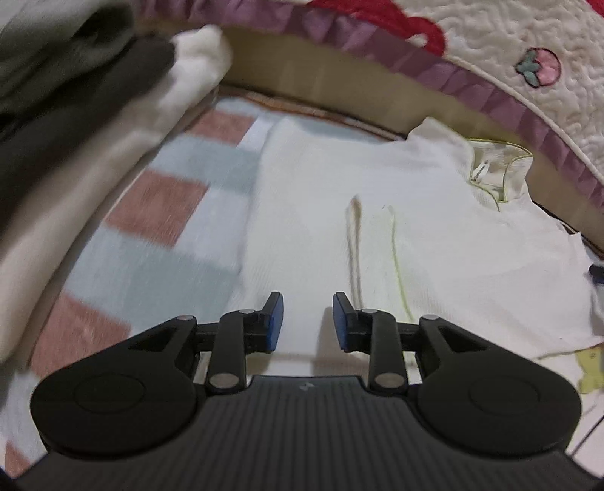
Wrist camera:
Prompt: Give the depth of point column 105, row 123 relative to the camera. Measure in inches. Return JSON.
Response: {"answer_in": 6.4}

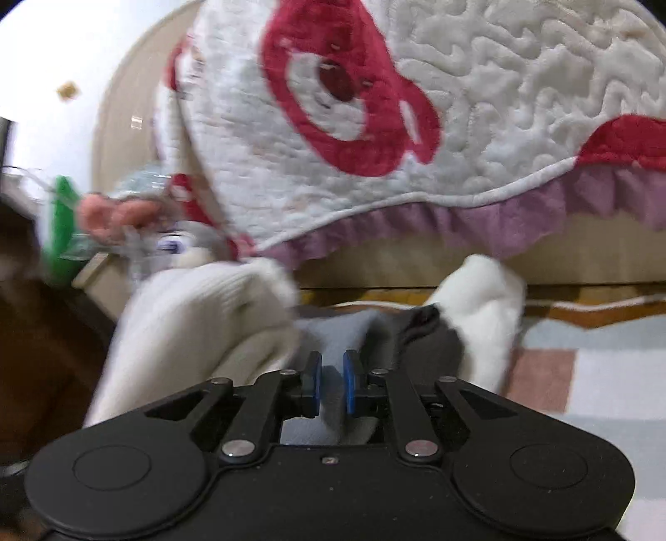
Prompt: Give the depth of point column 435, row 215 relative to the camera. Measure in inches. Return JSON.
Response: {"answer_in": 11.7}

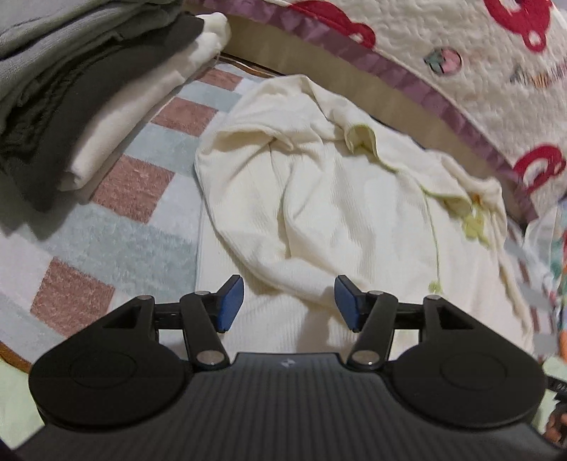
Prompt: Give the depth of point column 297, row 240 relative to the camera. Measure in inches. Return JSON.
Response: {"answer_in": 9.4}

